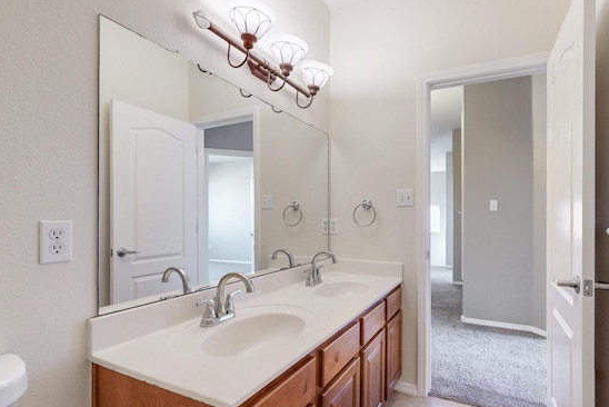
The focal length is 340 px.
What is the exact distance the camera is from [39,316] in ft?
2.83

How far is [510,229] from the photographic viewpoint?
326 centimetres

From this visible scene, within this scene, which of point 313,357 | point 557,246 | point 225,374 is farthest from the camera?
point 557,246

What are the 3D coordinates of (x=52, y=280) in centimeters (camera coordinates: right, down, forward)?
(-67, 21, 89)

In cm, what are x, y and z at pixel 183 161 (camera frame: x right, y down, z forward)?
(-49, -17, 136)

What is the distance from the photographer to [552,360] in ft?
5.30

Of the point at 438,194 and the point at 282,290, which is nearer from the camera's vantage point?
the point at 282,290

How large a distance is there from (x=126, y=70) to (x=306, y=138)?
1251mm

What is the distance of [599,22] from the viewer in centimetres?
138

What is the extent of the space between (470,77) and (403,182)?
2.37ft

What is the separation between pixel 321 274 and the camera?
225 cm

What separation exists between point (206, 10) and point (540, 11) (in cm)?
177

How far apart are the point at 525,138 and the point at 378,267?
7.19ft

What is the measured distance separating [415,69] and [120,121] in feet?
5.81

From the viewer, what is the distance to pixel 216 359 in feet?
2.98

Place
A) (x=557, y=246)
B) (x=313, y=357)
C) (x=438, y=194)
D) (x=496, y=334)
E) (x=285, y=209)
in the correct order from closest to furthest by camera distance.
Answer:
(x=313, y=357) → (x=557, y=246) → (x=285, y=209) → (x=496, y=334) → (x=438, y=194)

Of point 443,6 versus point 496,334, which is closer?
point 443,6

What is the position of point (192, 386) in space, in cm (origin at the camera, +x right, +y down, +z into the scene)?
(-26, 43, 77)

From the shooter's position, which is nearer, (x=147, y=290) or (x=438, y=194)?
(x=147, y=290)

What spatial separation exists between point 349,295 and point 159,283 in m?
1.14

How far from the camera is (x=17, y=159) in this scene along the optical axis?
2.75 feet

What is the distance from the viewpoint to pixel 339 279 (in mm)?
2081

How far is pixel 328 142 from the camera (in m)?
2.44
